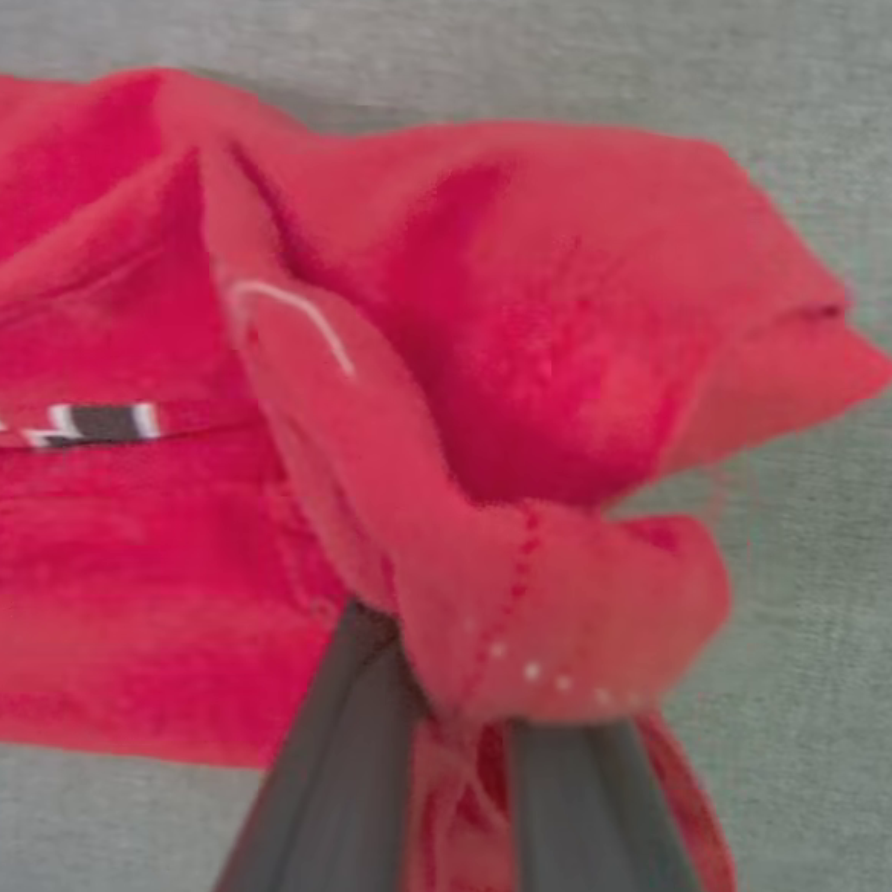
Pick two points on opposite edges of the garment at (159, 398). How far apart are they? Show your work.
Real size: about 13.7 cm
Opposite edges: (114, 750), (201, 80)
Size in the image = sqrt((201 - 114)^2 + (750 - 80)^2) = 676 px
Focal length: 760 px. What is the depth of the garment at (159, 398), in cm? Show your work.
Depth = focal length * real size / size in the image = 760 * 13.7 / 676 = 15.4 cm
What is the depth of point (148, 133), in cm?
14.7
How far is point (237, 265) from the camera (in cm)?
12.2
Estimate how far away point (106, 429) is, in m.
0.148
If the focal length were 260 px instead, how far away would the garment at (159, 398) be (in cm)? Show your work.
Depth = focal length * real size / size in the image = 260 * 13.7 / 676 = 5.3 cm
